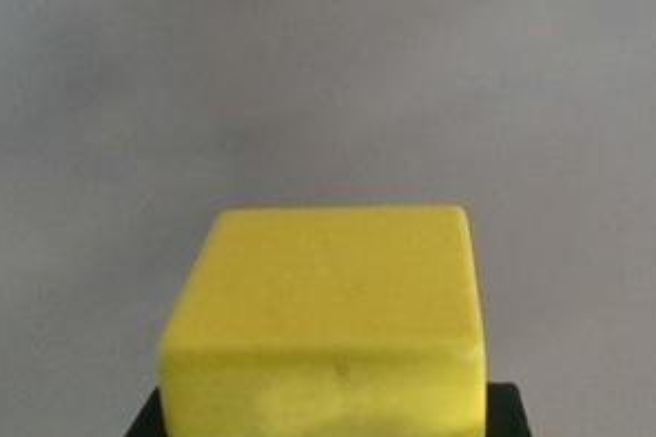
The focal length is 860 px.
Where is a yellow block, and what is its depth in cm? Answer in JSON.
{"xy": [324, 338], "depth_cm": 13.1}
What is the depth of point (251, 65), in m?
0.316
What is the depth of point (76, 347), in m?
0.363
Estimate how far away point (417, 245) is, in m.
0.160
